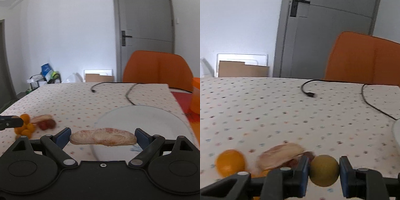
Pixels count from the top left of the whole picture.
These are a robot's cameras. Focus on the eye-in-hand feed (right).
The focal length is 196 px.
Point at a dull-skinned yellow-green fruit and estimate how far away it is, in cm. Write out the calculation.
Position in the image: (324, 170)
Endpoints: (324, 154), (324, 187)
Size in pixels = 187 - 154 = 33 px
True size: about 2.4 cm
Depth = focal length * true size / size in pixels = 196 * 2.4 / 33 = 14.3 cm
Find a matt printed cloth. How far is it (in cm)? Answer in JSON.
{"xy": [264, 109], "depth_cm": 37.1}
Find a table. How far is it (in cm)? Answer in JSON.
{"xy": [227, 107], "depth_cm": 35.6}
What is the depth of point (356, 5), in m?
1.573
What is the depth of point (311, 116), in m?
0.386
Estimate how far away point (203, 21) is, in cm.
128.7
